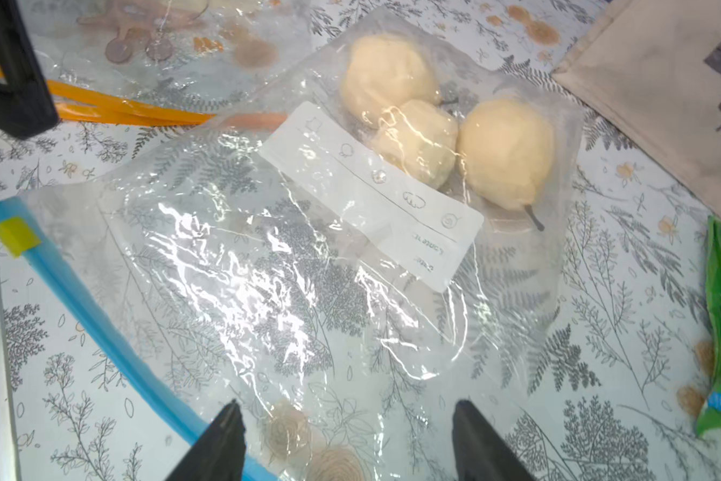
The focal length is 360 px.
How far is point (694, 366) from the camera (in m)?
0.262
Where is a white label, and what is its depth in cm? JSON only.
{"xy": [369, 194], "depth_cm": 30.6}
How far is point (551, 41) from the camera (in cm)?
43.3
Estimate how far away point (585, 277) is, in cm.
28.9
